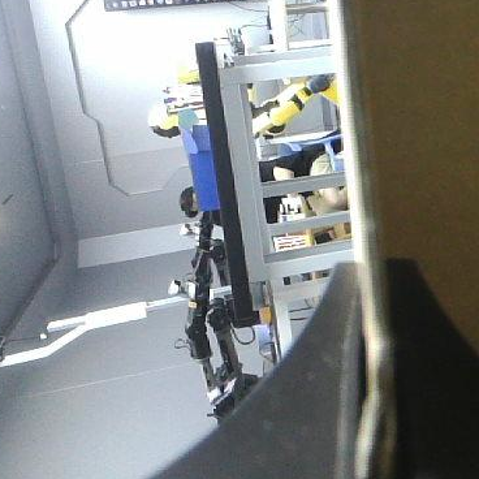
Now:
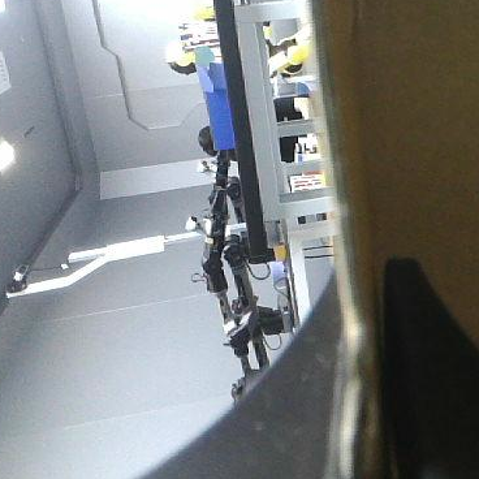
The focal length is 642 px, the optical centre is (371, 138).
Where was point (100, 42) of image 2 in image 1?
[81, 108]
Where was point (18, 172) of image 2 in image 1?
out of view
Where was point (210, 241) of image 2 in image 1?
[193, 305]
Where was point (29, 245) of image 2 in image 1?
[5, 317]
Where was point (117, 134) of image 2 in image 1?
[98, 200]
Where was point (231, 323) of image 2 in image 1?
[215, 391]
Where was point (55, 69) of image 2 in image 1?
[35, 136]
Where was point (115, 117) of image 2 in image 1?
[95, 183]
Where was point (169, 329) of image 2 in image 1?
[150, 402]
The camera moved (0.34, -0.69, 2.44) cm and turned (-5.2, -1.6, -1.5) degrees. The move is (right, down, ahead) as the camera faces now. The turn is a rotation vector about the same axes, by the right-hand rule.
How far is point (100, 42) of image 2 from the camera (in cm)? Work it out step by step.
Match in image 1: (81, 108)
Lens distortion: small
Without the rotation = (81, 108) rotated by (5.2, 1.6, 1.5) degrees = (102, 43)
Parallax in x = 102 - 100 = 2 px, too small to triangulate
Depth ~ 482.6 cm
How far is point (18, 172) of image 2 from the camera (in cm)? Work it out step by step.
Match in image 1: out of view, so can't triangulate
Depth ~ 436.9 cm
